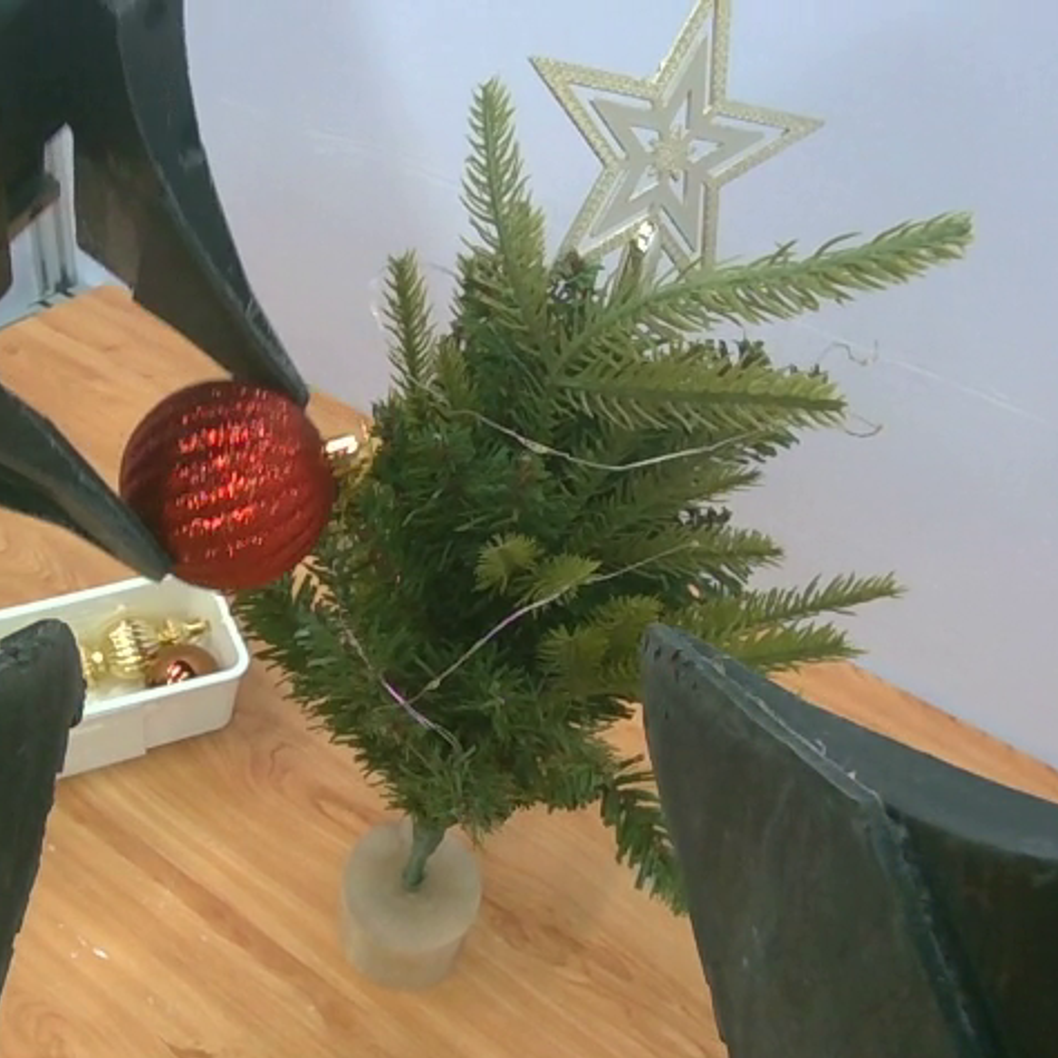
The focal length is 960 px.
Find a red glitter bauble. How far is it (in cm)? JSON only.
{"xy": [228, 481], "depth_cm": 24.1}
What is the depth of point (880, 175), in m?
0.557
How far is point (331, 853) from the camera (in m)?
0.562
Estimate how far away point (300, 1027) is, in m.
0.489
